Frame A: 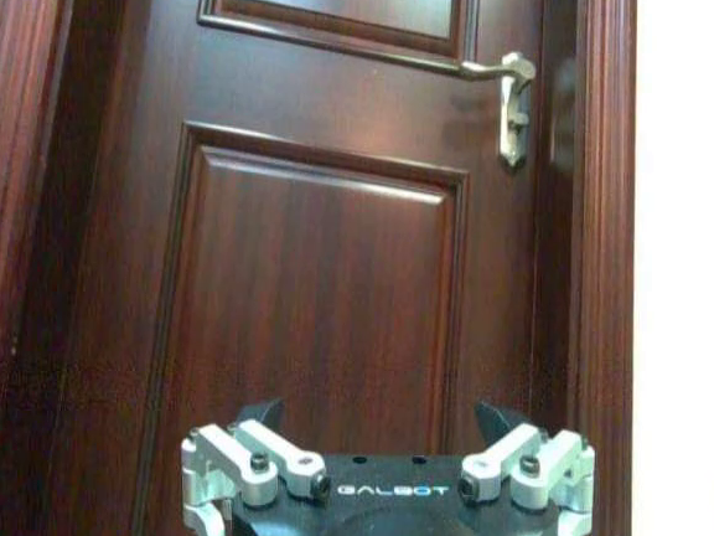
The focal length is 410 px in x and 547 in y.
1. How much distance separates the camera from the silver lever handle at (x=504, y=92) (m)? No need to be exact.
around 0.66 metres
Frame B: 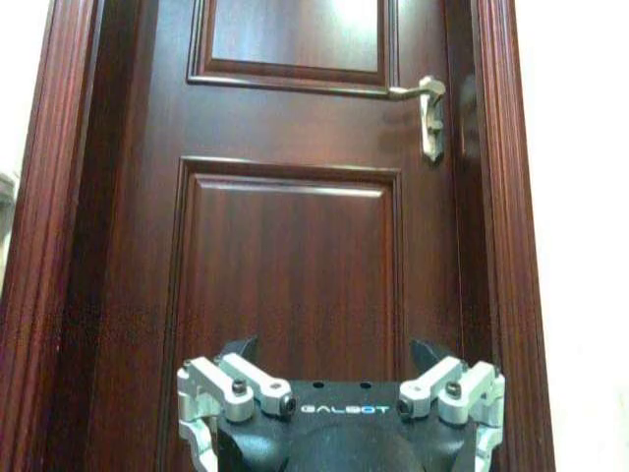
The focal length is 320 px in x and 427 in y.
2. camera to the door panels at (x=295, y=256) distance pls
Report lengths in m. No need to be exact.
around 0.63 metres
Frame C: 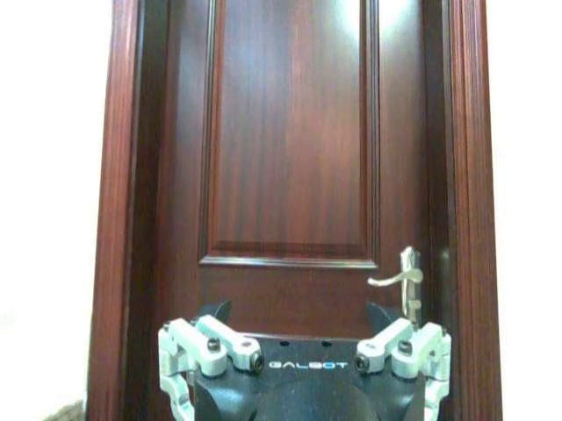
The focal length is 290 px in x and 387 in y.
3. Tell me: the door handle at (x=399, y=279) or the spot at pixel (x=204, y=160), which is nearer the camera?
the door handle at (x=399, y=279)
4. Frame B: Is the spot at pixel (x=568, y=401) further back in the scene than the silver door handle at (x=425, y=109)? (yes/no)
no
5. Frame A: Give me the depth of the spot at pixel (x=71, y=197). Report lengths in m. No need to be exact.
around 0.54 metres
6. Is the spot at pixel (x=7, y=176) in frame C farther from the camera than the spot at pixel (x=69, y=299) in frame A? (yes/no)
yes
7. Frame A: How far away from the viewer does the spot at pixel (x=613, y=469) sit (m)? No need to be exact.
around 0.50 metres
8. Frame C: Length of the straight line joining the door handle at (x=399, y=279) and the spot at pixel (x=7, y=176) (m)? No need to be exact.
around 1.01 metres
